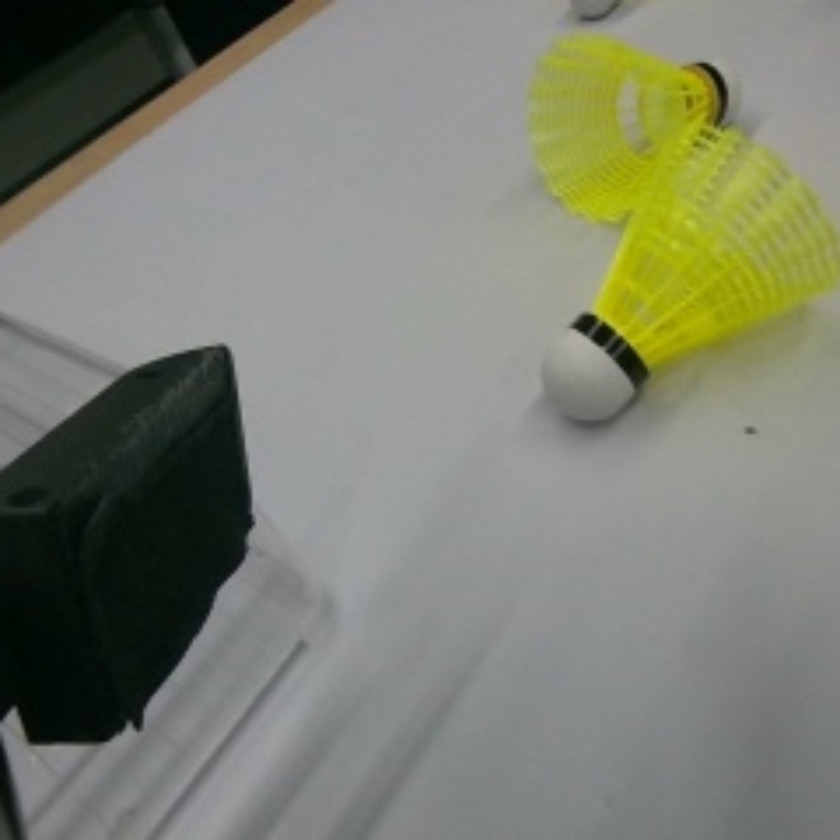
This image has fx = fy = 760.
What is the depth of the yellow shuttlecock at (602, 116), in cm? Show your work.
Actual span ≈ 5.8 cm
Edges: (543, 172), (663, 60)
Span in pixels = √((663 − 543)² + (172 − 60)²) = 164 px
Distance = focal length × actual span / span in pixels = 760 × 5.8 / 164 = 26.9 cm
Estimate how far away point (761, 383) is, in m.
0.22
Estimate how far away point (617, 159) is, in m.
0.29
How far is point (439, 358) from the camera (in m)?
0.26
